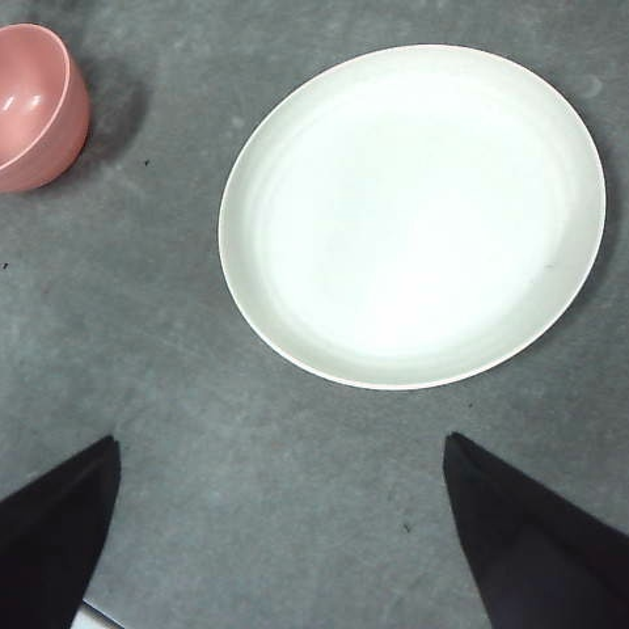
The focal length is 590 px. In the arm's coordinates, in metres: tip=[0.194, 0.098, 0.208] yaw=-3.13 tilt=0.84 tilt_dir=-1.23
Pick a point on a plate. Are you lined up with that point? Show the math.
Plate: pixel (412, 212)
Going straight down, the gripper lands at: (412, 521)
Gap right in the picture ≈ 0.015 m
Gap up in the picture ≈ 0.166 m
Picture right, in the arm's axes = (cos(yaw), sin(yaw)) = (cos(-3.13), sin(-3.13)) = (-1.000, -0.012)
Picture up, in the arm's axes = (-sin(yaw), cos(yaw)) = (0.012, -1.000)
Move = gap right * picture right + gap up * picture up = 0.015 * (-1.000, -0.012) + 0.166 * (0.012, -1.000) = (-0.013, -0.166) m
Target = tip + move = (0.194, 0.098) + (-0.013, -0.166) = (0.181, -0.068) m
Length of the move = sqrt((-0.013)^2 + (-0.166)^2) = 0.167 m
Lined up (within 0.02 m)? 0.167 >= 0.02, so no
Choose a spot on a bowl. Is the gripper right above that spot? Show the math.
Bowl: pixel (7, 127)
Going straight down, the gripper lands at: (412, 521)
Gap right in the picture ≈ -0.270 m
Gap up in the picture ≈ 0.278 m
Picture right, in the arm's axes = (cos(yaw), sin(yaw)) = (cos(-3.13), sin(-3.13)) = (-1.000, -0.012)
Picture up, in the arm's axes = (-sin(yaw), cos(yaw)) = (0.012, -1.000)
Move = gap right * picture right + gap up * picture up = -0.270 * (-1.000, -0.012) + 0.278 * (0.012, -1.000) = (0.273, -0.275) m
Target = tip + move = (0.194, 0.098) + (0.273, -0.275) = (0.467, -0.177) m
Length of the move = sqrt(0.273^2 + (-0.275)^2) = 0.387 m
Lined up (within 0.02 m)? 0.387 >= 0.02, so no
